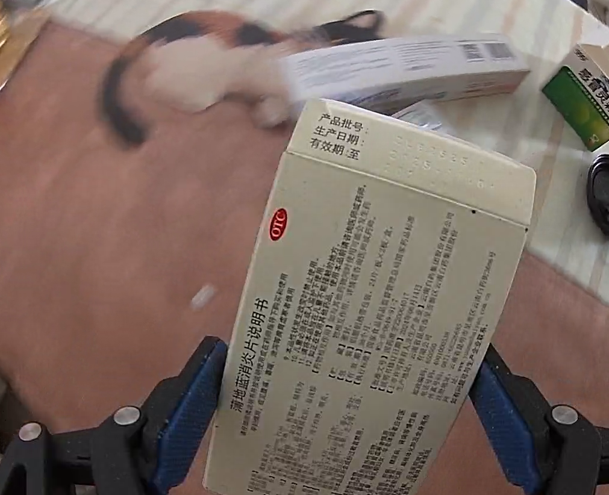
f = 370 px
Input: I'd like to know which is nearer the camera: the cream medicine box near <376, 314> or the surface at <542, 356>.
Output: cream medicine box near <376, 314>
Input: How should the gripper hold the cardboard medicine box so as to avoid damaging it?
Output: Gently, by its opposite sides, without crushing it.
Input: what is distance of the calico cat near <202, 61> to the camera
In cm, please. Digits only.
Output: 32.1
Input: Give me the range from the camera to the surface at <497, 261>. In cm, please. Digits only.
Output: 9.0
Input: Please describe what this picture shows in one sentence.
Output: A gripper with dark and blue padded fingers is at a cream medicine box printed with Chinese text, with a calico cat and other boxes in the background.
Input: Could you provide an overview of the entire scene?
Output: In the foreground, a cream box bearing Chinese text and a red OTC mark is positioned between the blue padded fingers of a gripper. Behind it, a cat with orange, black and white fur lies on a brownish-pink surface near a white box. A green box and part of a black object are visible at the right edge, over a pale striped surface.
